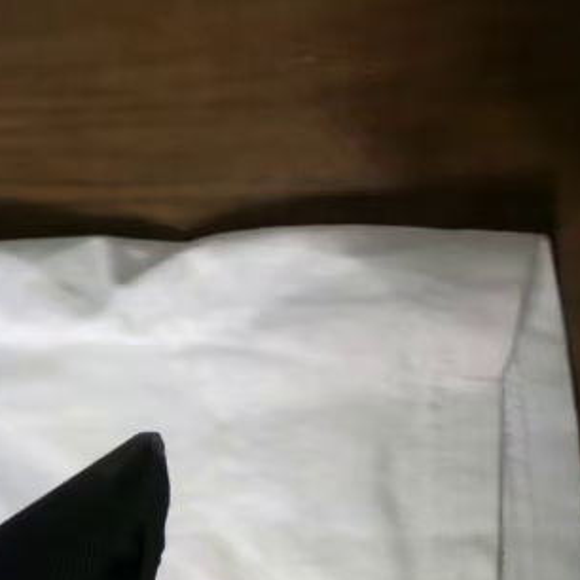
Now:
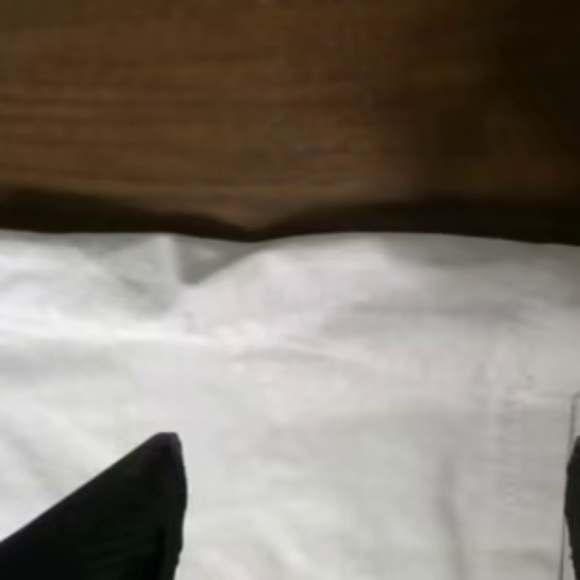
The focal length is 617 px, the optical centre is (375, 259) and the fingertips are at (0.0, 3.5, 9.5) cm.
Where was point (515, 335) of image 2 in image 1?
[435, 321]
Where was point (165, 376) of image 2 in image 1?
[107, 376]
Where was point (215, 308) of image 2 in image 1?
[148, 307]
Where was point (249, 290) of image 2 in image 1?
[180, 289]
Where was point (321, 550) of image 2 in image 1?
[269, 542]
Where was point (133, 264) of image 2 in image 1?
[68, 267]
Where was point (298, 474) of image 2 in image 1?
[243, 468]
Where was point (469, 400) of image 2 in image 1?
[397, 388]
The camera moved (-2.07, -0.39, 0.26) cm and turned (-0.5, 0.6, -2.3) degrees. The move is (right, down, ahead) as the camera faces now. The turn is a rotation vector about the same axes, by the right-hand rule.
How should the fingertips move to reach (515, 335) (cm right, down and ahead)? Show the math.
Same point in image 1: (435, 321)
Lens distortion: small
With the camera's turn undone = (435, 321) rotated by (0.5, -0.6, 2.3) degrees = (426, 318)
Disparity in x = 426 - 515 = -89 px
Pixels from centre = 426 - 375 = 51 px
Depth = (focal length * move right - pixels from centre * move ahead) / disparity = (617 * (-2.07) - 51 * 0.26) / (-89) = (-1277.19 - 13.26) / (-89) = -1290.45 / (-89) = 14.5 cm
Right of the camera = (x - centre x) * depth / focal length = (515 - 375) * 14.5 / 617 = 3.3 cm
Down from the camera = (y - centre y) * depth / focal length = (335 - 259) * 14.5 / 617 = 1.8 cm
From the fingertips = (right, down, depth) - fingertips = (3.3, 1.8, 14.5) - (0.0, 3.5, 9.5) = (3.3, -1.7, 5.0) cm
Would the fingertips close on that exact spot? no
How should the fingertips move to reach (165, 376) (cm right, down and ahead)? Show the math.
Same point in image 1: (107, 376)
Lens distortion: small
With the camera's turn undone = (107, 376) rotated by (0.5, -0.6, 2.3) degrees = (95, 360)
Disparity in x = 95 - 165 = -70 px
Pixels from centre = 95 - 375 = -280 px
Depth = (focal length * move right - pixels from centre * move ahead) / disparity = (617 * (-2.07) - (-280) * 0.26) / (-70) = (-1277.19 - (-72.8)) / (-70) = -1204.39 / (-70) = 17.2 cm
Right of the camera = (x - centre x) * depth / focal length = (165 - 375) * 17.2 / 617 = -5.9 cm
Down from the camera = (y - centre y) * depth / focal length = (376 - 259) * 17.2 / 617 = 3.3 cm
From the fingertips = (right, down, depth) - fingertips = (-5.9, 3.3, 17.2) - (0.0, 3.5, 9.5) = (-5.9, -0.2, 7.7) cm
Would the fingertips close on that exact spot? no
